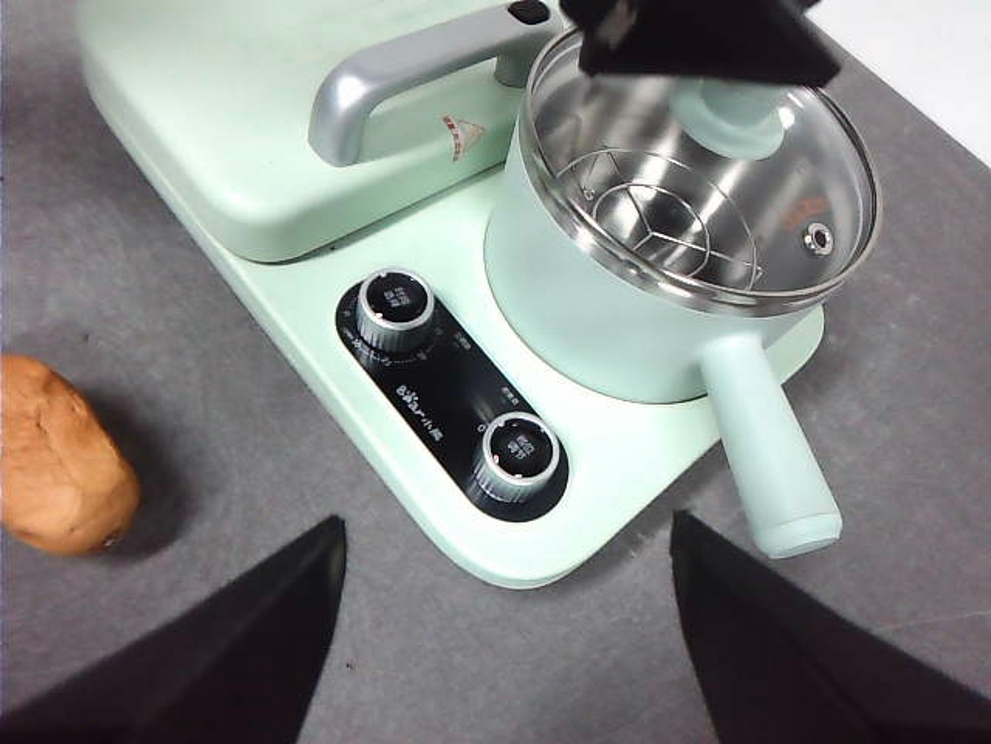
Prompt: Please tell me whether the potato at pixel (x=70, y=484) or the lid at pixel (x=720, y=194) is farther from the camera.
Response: I'd go with the lid.

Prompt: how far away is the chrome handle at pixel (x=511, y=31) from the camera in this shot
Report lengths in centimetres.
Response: About 33 centimetres from the camera.

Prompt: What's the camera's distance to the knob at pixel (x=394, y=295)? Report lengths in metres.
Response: Roughly 0.31 metres from the viewpoint.

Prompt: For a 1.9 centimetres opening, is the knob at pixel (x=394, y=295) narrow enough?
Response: nope

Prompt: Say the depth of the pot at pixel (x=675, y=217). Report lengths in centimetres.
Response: That's 35 centimetres.

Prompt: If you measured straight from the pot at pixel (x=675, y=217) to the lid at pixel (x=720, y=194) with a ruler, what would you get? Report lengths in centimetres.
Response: About 2 centimetres apart.

